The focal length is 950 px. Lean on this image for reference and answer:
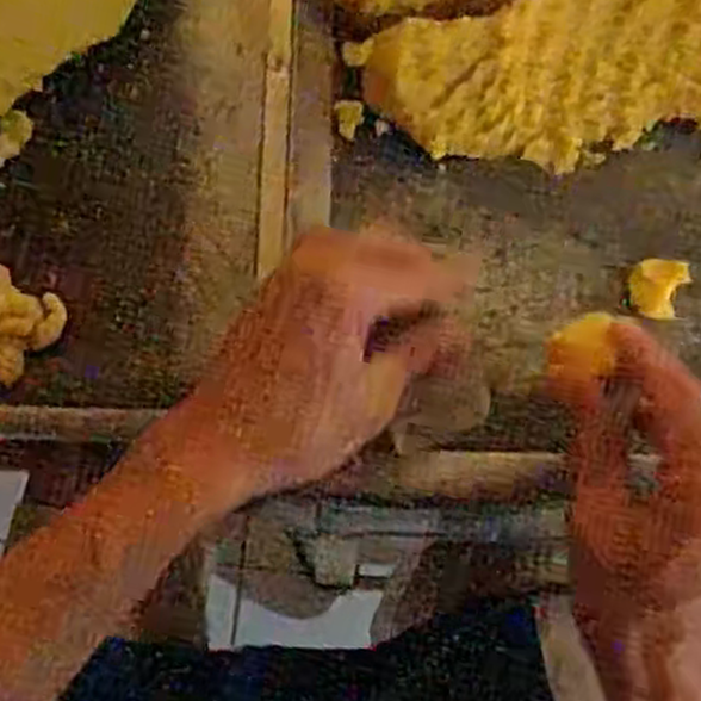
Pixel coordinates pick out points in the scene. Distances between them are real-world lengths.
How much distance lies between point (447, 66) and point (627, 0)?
0.096 metres

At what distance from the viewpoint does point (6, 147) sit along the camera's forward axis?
0.501m

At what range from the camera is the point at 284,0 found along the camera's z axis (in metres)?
0.536

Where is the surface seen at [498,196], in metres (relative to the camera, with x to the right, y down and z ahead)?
(0.075, -0.079, 0.490)

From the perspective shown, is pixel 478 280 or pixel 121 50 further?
pixel 121 50

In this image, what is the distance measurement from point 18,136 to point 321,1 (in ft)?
0.589

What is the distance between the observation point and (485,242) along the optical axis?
1.578ft

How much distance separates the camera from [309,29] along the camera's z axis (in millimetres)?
524

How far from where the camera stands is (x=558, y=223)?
0.491 meters

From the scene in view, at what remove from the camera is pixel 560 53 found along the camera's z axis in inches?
19.37

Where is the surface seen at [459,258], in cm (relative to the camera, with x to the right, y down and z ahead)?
(5.4, -4.6, 47.5)

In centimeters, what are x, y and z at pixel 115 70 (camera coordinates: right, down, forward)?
(-13.0, -15.5, 52.3)

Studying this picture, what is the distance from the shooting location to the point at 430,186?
19.17 inches

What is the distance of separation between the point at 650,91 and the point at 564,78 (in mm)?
45

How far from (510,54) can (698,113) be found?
0.336 ft

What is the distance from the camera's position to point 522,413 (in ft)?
1.474

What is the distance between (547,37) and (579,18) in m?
0.018

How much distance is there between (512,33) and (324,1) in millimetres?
105

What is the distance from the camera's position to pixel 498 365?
0.457m

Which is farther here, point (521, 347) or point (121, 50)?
point (121, 50)
